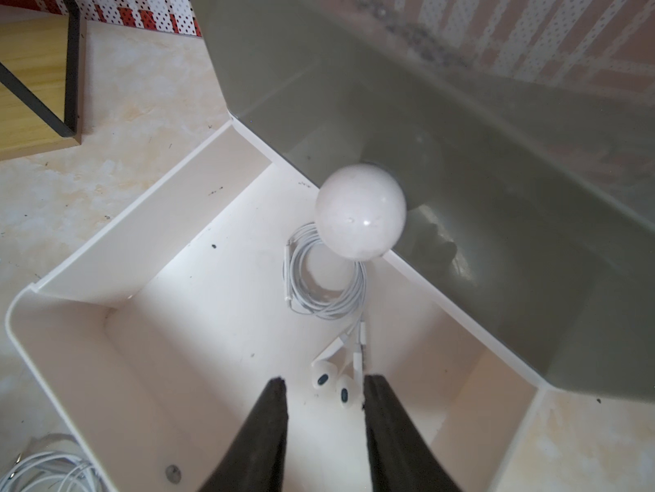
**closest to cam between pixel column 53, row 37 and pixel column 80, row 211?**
pixel column 80, row 211

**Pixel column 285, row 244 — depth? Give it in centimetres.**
approximately 18.5 centimeters

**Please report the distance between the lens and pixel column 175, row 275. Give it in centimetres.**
approximately 17.9 centimeters

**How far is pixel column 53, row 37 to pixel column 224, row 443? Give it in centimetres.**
approximately 49.9 centimeters

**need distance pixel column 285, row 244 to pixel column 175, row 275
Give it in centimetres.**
approximately 7.5 centimeters

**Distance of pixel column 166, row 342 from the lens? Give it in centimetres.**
approximately 16.6 centimeters

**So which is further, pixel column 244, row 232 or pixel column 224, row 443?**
pixel column 244, row 232

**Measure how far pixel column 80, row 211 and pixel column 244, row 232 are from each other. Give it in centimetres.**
approximately 21.7 centimeters

